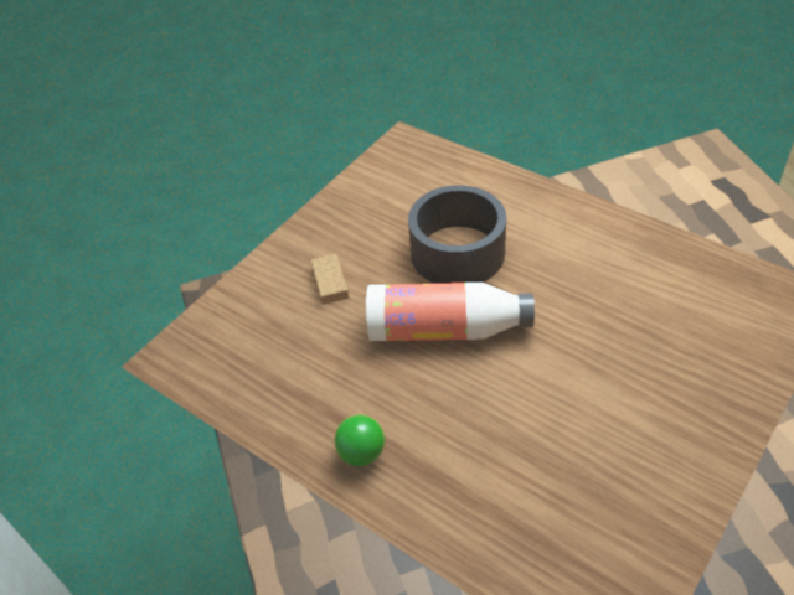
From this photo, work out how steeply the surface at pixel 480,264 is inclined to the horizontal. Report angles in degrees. 90°
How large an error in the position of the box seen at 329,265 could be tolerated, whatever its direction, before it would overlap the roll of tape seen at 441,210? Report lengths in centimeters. 6.9 centimetres
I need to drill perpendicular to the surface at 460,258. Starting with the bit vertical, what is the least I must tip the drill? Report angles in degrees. 89°
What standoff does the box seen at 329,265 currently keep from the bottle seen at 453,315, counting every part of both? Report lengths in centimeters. 2.9 centimetres
